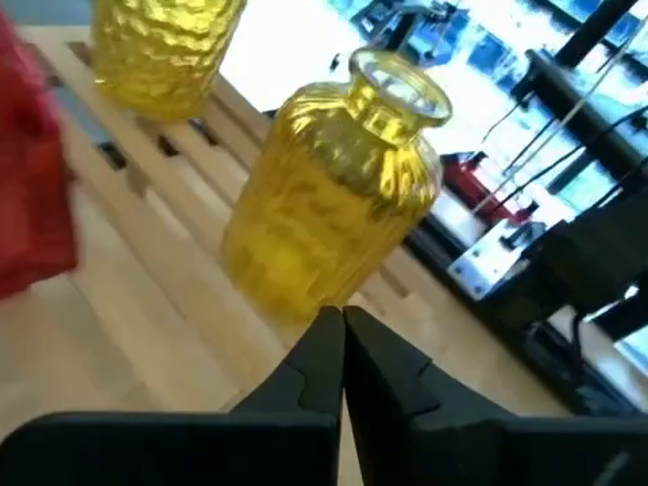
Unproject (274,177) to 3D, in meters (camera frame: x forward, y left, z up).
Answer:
(0.154, 0.018, 0.023)

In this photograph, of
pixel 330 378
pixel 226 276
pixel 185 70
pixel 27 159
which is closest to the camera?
pixel 330 378

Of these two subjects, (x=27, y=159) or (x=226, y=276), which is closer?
(x=27, y=159)

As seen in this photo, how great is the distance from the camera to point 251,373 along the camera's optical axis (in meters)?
0.156

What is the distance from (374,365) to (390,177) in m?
0.083

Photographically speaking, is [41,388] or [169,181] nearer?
[41,388]

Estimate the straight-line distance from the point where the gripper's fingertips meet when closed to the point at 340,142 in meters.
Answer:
0.061

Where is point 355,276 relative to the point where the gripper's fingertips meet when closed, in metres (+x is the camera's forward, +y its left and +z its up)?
(0.060, -0.008, 0.007)

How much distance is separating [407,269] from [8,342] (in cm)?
43.1

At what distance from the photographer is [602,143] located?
2.486ft

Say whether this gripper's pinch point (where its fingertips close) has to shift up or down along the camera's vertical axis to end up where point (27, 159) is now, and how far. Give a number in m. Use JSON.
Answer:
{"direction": "up", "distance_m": 0.041}

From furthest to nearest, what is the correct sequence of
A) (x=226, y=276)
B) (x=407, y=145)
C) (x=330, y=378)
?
(x=226, y=276)
(x=407, y=145)
(x=330, y=378)

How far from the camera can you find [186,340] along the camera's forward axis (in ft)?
0.501

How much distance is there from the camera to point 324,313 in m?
0.099

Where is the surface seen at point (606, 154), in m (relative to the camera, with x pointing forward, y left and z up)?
(0.753, -0.470, 0.147)

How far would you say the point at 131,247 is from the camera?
16.7 centimetres

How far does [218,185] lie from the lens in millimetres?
214

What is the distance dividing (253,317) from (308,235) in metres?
0.042

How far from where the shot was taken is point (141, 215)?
179 mm

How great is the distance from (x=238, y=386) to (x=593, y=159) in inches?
32.24

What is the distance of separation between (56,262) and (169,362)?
0.163ft

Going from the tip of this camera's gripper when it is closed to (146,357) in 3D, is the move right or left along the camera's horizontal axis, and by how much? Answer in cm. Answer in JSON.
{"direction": "left", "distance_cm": 6.3}

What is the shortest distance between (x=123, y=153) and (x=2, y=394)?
11.9cm

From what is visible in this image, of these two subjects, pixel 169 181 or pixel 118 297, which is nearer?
pixel 118 297

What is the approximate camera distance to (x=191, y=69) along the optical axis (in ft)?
0.692

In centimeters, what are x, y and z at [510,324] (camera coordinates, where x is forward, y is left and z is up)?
(49.5, -20.6, -9.1)

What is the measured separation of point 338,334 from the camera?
8.6 cm
